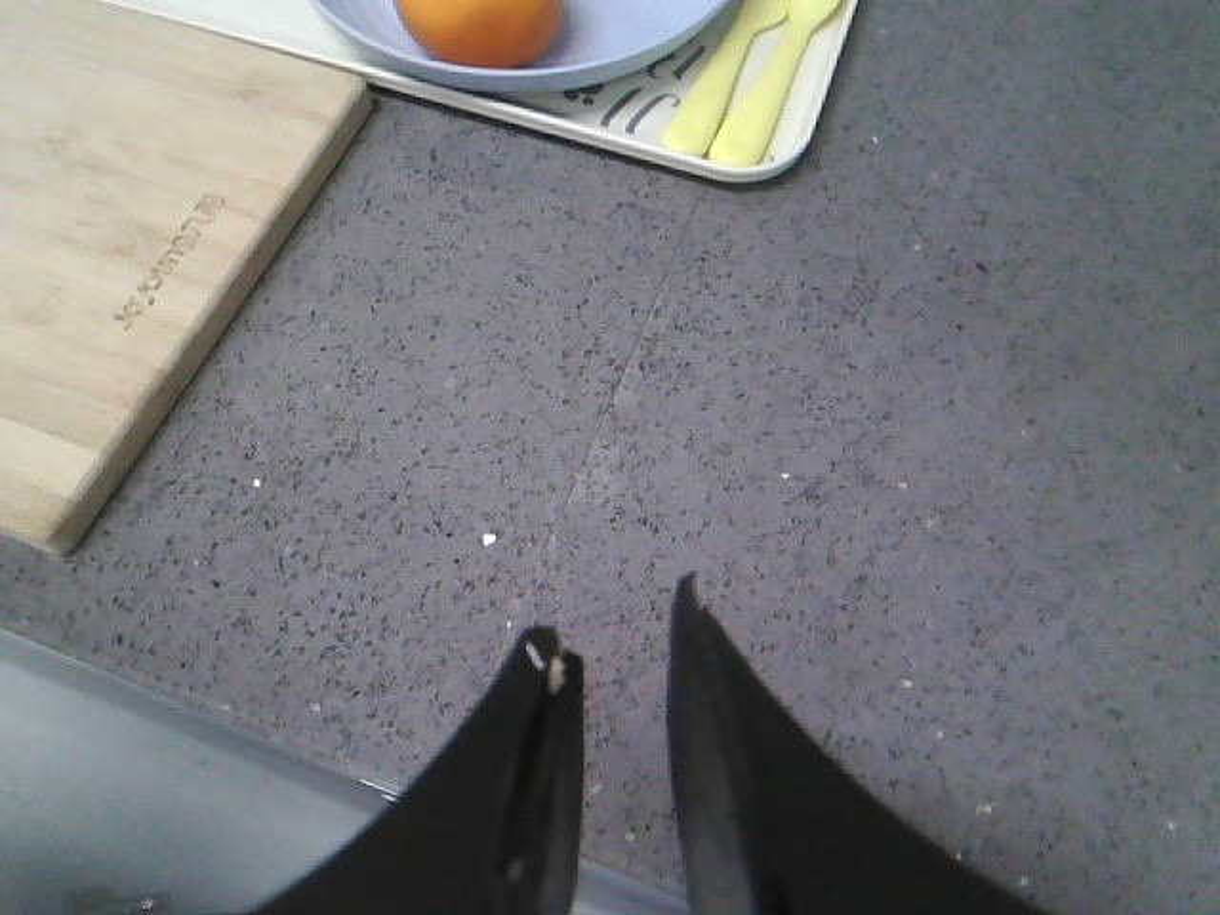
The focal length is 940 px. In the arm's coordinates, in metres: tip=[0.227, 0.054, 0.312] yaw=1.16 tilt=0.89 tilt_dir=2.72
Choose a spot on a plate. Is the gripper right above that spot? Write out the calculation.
Plate: at (607, 39)
Going straight down, the gripper lands at: (619, 873)
Gap right in the picture ≈ 0.001 m
Gap up in the picture ≈ 0.361 m
Picture right, in the arm's axes = (cos(yaw), sin(yaw)) = (cos(1.16), sin(1.16)) = (0.399, 0.917)
Picture up, in the arm's axes = (-sin(yaw), cos(yaw)) = (-0.917, 0.399)
Move = gap right × picture right + gap up × picture up = 0.001 × (0.399, 0.917) + 0.361 × (-0.917, 0.399) = (-0.331, 0.145) m
Target = tip + move = (0.227, 0.054) + (-0.331, 0.145) = (-0.104, 0.199) m
Length of the move = √((-0.331)² + 0.145²) = 0.361 m
Lined up (within 0.02 m)? 0.361 ≥ 0.02, so no
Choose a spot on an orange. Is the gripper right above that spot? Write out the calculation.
Orange: at (481, 33)
Going straight down, the gripper lands at: (619, 873)
Gap right in the picture ≈ -0.052 m
Gap up in the picture ≈ 0.315 m
Picture right, in the arm's axes = (cos(yaw), sin(yaw)) = (cos(1.16), sin(1.16)) = (0.399, 0.917)
Picture up, in the arm's axes = (-sin(yaw), cos(yaw)) = (-0.917, 0.399)
Move = gap right × picture right + gap up × picture up = -0.052 × (0.399, 0.917) + 0.315 × (-0.917, 0.399) = (-0.310, 0.078) m
Target = tip + move = (0.227, 0.054) + (-0.310, 0.078) = (-0.083, 0.132) m
Length of the move = √((-0.310)² + 0.078²) = 0.320 m
Lined up (within 0.02 m)? 0.320 ≥ 0.02, so no
